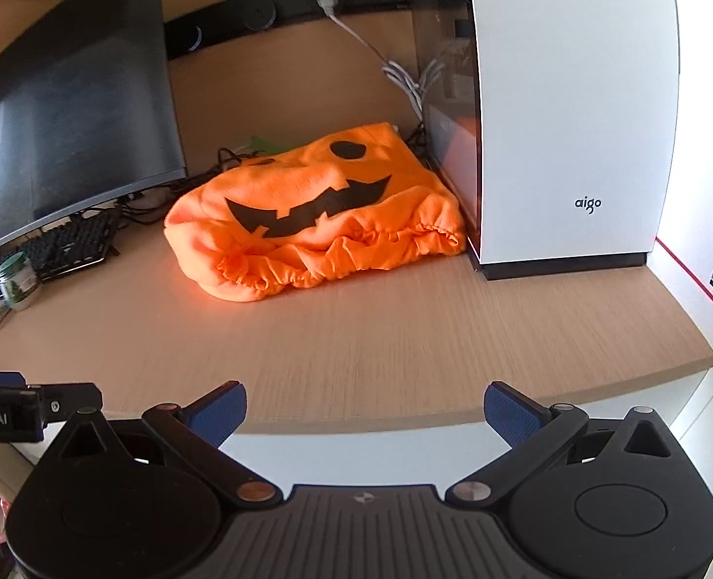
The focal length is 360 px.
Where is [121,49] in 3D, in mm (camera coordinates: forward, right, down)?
(363, -349, -352)

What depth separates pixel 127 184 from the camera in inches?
18.67

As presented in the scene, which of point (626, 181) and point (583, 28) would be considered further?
point (626, 181)

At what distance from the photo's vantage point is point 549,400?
0.676ft

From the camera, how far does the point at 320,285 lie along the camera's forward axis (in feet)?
1.134

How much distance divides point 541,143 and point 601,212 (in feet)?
0.310

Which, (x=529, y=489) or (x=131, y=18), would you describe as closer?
(x=529, y=489)

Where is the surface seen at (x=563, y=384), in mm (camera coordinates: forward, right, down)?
(213, 140, 65)

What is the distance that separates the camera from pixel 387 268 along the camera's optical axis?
0.341 m

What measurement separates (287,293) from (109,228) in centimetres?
41.0

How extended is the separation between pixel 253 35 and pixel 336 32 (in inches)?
5.82

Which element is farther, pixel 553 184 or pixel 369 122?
pixel 369 122

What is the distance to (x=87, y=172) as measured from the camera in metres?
0.459

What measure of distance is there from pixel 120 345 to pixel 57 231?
0.423 meters

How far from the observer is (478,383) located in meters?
0.229

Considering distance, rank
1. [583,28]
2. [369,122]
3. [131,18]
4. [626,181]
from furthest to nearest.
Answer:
[369,122], [131,18], [626,181], [583,28]

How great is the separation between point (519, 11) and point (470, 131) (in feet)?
0.377

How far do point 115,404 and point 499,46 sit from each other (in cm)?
40.5

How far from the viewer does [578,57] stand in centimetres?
19.2

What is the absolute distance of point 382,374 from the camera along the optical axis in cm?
24.9

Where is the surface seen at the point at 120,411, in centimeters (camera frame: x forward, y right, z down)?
(24.0, -19.3, 10.0)

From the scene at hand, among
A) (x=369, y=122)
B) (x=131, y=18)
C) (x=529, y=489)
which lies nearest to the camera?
(x=529, y=489)

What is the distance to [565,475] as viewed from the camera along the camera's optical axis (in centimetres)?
5.3
